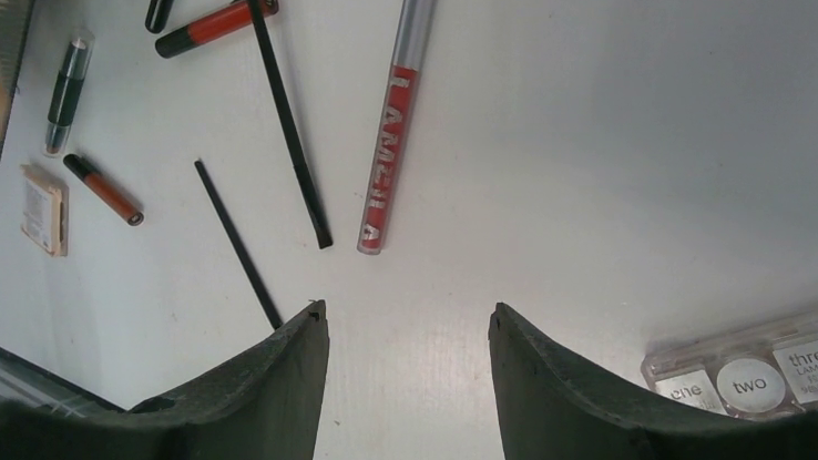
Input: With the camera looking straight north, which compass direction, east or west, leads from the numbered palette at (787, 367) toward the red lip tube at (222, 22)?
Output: west
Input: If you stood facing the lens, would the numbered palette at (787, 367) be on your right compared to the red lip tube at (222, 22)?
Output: no
